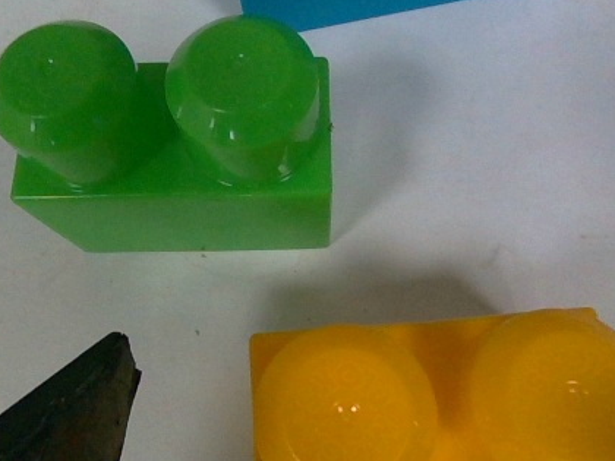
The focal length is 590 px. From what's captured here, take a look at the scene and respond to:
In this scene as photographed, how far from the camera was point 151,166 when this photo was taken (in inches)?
4.38

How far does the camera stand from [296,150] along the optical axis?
4.16 inches

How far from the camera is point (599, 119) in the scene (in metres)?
0.158

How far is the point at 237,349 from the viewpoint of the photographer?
139mm

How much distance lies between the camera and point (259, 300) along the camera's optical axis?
0.143 m

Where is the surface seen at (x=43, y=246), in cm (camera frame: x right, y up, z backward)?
(-6.8, -0.4, -15.0)

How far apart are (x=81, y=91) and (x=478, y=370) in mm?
77

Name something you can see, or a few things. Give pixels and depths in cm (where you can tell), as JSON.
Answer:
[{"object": "green brick", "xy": [173, 138]}, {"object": "yellow block", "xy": [451, 407], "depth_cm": 9.3}]

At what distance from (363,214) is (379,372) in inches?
2.90

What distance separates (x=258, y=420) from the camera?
0.273 feet

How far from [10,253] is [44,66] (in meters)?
0.070

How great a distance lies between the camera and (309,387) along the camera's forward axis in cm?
8.0

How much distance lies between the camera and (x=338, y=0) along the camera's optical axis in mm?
159

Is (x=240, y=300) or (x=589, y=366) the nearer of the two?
(x=589, y=366)

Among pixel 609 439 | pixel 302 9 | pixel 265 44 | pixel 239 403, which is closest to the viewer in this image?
pixel 609 439

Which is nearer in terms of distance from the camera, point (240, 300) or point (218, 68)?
point (218, 68)

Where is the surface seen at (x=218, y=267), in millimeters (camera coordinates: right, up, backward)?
(-22, -9, -146)

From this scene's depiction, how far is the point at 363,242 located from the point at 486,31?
2.89 inches
